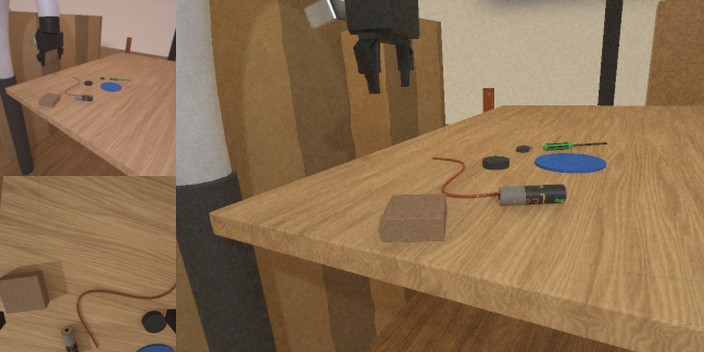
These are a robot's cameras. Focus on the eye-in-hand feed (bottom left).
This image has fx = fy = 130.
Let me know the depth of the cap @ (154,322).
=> About 22.8 cm from the camera.
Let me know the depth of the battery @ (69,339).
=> About 22.4 cm from the camera.
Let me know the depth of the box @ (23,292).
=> About 19.2 cm from the camera.
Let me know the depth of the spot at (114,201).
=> About 17.9 cm from the camera.
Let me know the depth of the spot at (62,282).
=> About 21.4 cm from the camera.
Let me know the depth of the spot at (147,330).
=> About 23.3 cm from the camera.
